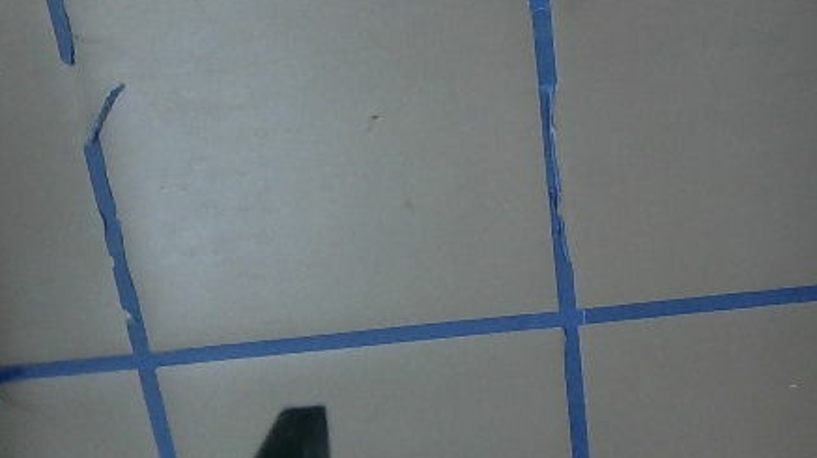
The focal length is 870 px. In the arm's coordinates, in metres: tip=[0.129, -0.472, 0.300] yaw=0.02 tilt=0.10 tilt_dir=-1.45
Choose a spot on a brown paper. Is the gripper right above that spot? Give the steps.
Brown paper: pixel (539, 128)
Where the gripper would land: (540, 94)
Error right in the picture: about -0.001 m
Error up in the picture: about -0.018 m
Picture right, in the arm's axes = (cos(yaw), sin(yaw)) = (cos(0.02), sin(0.02)) = (1.000, 0.020)
Picture up, in the arm's axes = (-sin(yaw), cos(yaw)) = (-0.020, 1.000)
Move = error right * picture right + error up * picture up = -0.001 * (1.000, 0.020) + (-0.018) * (-0.020, 1.000) = (-0.001, -0.018) m
Goal = tip + move = (0.129, -0.472) + (-0.001, -0.018) = (0.128, -0.490) m
Distance to move = sqrt((-0.001)^2 + (-0.018)^2) = 0.018 m
Lined up (within 0.02 m)? 0.018 < 0.02, so yes
